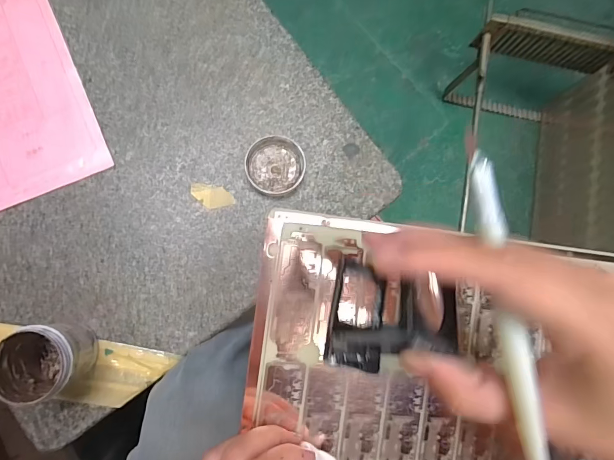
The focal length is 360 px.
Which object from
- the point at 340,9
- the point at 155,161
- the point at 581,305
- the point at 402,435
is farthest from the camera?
the point at 340,9

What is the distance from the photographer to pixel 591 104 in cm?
81.4

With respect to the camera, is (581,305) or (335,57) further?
(335,57)

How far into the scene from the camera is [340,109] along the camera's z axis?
370mm

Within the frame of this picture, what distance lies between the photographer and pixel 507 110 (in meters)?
0.99

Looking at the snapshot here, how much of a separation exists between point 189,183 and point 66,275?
141 millimetres

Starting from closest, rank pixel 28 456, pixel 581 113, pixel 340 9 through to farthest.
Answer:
pixel 28 456
pixel 581 113
pixel 340 9

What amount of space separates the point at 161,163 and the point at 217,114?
0.07 meters

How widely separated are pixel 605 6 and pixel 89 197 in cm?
138.6

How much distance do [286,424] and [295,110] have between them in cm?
28.2

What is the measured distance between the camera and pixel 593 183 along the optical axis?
0.73m

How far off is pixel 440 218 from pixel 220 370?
2.502ft

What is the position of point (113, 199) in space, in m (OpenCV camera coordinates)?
(-0.186, -0.030, 0.330)

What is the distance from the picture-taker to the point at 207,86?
358 millimetres

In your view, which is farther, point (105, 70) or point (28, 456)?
point (28, 456)

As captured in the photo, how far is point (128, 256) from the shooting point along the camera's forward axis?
324mm

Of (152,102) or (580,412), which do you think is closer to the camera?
(580,412)

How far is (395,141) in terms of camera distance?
2.995ft

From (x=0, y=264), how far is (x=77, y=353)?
0.12 metres

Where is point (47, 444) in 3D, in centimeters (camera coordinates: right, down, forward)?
(-22.5, 18.6, 29.2)

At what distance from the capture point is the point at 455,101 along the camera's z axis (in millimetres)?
929

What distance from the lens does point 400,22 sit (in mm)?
982

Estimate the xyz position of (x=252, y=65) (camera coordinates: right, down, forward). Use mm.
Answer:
(-58, -170, 367)
